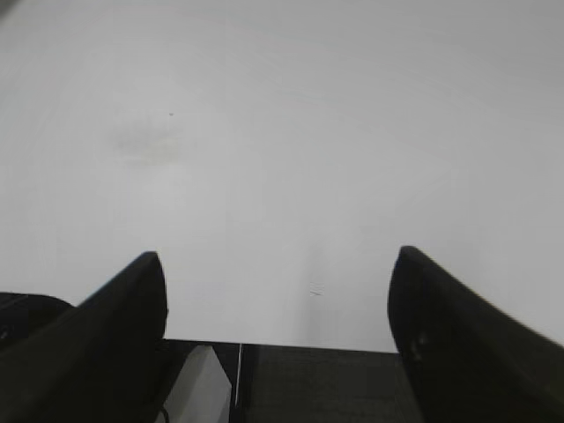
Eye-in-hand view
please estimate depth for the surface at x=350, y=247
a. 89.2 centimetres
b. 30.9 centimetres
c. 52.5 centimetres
b

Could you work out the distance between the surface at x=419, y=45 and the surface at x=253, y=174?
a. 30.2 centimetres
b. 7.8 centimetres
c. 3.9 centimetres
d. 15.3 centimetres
d

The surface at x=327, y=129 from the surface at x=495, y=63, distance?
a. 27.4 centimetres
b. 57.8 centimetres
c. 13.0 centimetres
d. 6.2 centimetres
c

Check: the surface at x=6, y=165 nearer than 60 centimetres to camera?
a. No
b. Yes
b

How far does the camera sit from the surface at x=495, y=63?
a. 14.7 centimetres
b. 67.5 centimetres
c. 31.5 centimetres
c

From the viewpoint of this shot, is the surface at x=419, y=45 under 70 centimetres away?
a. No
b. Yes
b

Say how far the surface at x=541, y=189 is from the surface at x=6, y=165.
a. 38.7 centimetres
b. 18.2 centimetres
a

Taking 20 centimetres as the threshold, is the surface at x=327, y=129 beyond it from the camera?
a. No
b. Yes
b

